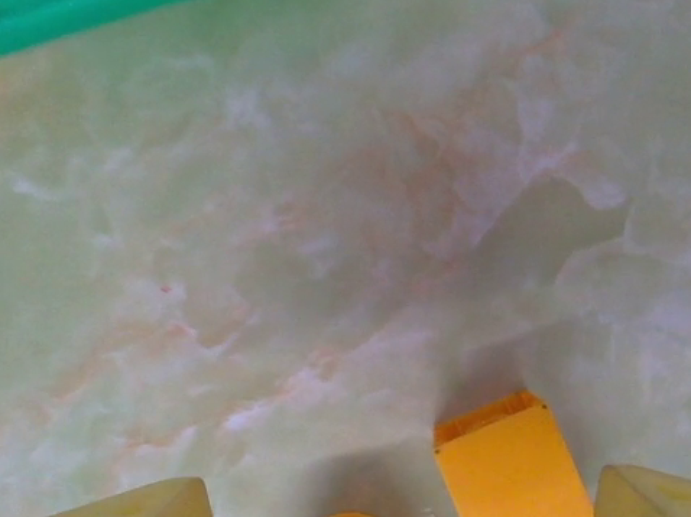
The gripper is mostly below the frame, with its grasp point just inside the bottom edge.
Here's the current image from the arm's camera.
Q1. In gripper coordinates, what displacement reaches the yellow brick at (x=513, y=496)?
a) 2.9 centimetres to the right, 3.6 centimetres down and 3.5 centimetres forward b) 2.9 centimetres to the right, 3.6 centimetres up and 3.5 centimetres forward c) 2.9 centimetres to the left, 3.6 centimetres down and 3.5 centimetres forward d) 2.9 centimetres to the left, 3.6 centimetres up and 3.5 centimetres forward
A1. a

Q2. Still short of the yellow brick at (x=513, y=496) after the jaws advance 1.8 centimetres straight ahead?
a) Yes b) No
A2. a

